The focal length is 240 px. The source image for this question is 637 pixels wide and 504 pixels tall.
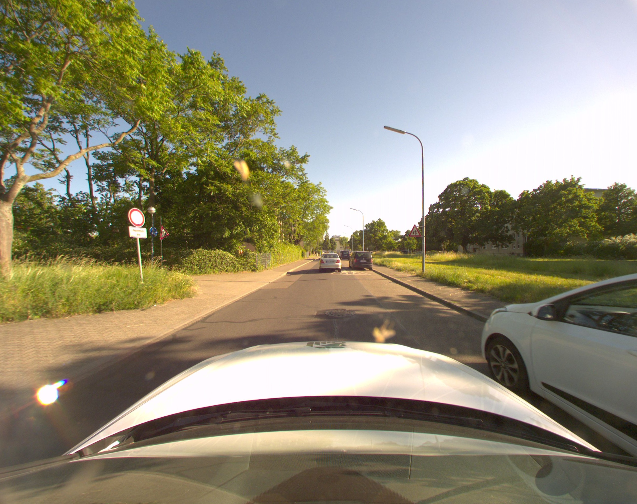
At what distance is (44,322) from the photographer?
536 centimetres

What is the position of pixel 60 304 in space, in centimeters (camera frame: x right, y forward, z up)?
(-647, 588, -131)

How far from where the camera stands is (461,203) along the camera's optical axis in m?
48.9

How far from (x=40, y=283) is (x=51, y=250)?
425 inches

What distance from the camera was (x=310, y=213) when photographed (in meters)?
47.0

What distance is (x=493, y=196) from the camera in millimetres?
44910

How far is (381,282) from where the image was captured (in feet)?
40.2

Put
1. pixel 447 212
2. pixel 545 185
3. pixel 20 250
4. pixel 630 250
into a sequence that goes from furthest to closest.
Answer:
pixel 447 212 > pixel 545 185 > pixel 630 250 > pixel 20 250

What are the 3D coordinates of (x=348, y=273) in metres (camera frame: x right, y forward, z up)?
(1.87, 17.45, -1.63)

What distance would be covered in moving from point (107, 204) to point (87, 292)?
45.9 ft

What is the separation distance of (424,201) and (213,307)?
12.6 metres

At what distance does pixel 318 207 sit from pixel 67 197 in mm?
28660

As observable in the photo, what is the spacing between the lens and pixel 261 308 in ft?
22.2

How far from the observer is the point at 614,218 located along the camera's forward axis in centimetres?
4357

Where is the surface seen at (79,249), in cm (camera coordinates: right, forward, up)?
(-1420, 1392, 9)

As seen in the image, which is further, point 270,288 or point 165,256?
point 165,256

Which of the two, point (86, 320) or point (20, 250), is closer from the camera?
point (86, 320)

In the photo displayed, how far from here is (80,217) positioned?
15.6 m

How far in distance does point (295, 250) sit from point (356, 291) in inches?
1059

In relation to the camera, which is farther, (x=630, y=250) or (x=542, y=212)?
(x=542, y=212)

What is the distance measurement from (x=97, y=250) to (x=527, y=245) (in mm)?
66376

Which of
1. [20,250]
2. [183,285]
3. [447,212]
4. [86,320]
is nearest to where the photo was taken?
[86,320]

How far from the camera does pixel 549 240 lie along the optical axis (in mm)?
42820
